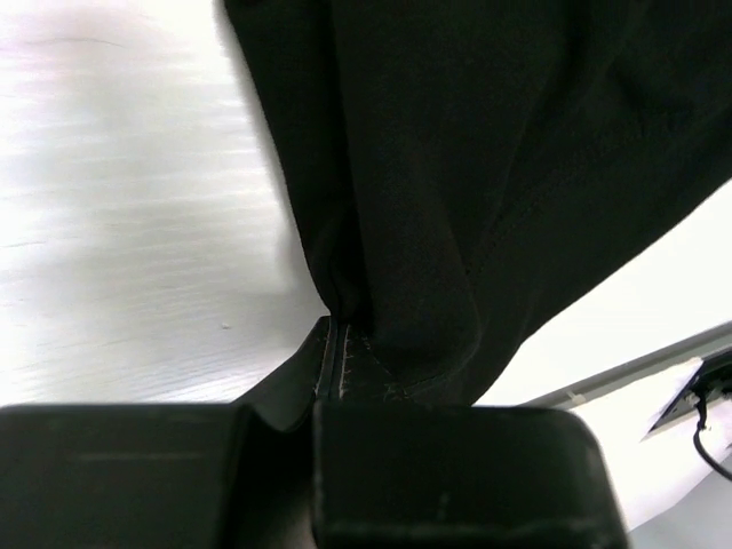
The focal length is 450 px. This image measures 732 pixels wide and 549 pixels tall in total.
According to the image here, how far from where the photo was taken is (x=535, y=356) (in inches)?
10.52

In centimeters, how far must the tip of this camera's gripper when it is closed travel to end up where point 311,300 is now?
2.3

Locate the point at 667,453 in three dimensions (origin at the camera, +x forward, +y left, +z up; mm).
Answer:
(565, -395, -222)

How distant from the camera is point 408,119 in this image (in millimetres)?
133

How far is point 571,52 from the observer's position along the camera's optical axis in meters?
0.14

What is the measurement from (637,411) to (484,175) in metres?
0.36

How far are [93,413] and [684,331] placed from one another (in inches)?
16.40

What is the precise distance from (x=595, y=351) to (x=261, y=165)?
26.7 cm

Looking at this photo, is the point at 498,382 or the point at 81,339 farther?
the point at 498,382

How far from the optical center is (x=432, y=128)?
139 mm

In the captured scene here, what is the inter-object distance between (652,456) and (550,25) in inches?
23.06

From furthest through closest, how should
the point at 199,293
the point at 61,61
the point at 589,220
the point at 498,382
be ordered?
the point at 498,382, the point at 589,220, the point at 199,293, the point at 61,61

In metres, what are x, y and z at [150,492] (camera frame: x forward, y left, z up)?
(0.030, 0.014, -0.015)

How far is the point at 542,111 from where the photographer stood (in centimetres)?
15.5

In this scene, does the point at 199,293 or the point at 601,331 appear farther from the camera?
the point at 601,331

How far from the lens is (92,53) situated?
97 millimetres

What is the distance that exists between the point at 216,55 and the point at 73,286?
7.5cm

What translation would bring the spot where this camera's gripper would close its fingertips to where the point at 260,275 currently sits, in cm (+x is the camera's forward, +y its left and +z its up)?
(0.1, 2.7, 1.8)

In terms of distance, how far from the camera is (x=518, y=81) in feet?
0.46

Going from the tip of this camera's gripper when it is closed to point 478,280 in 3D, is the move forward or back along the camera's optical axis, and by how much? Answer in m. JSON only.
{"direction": "forward", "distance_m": 0.043}

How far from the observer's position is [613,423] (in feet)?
1.31

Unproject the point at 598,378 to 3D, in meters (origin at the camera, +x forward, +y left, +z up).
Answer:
(0.330, -0.179, -0.073)

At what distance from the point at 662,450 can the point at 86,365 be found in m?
0.64

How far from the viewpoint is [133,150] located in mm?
112

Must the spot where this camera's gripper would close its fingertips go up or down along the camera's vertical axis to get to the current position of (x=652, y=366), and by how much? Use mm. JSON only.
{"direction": "down", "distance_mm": 55}

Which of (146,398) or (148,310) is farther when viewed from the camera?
(146,398)

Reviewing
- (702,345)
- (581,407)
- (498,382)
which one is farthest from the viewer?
(702,345)
